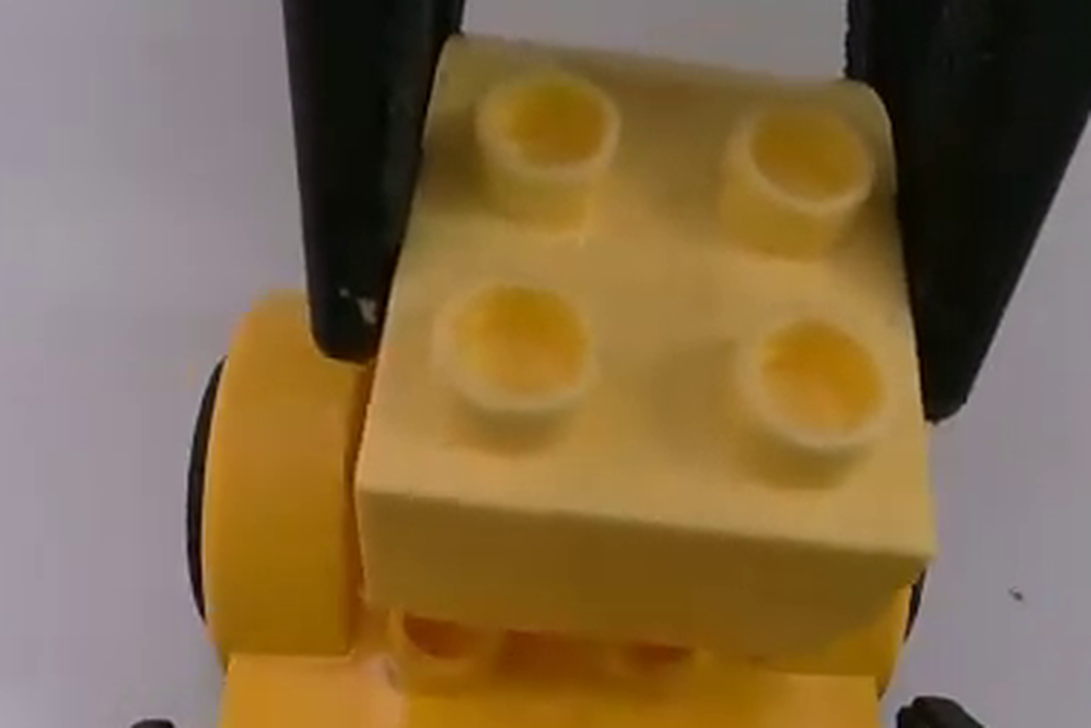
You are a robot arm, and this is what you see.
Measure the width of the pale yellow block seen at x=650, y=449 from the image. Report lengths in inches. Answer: 1.3 in
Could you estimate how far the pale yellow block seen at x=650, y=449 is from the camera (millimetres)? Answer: 66 mm
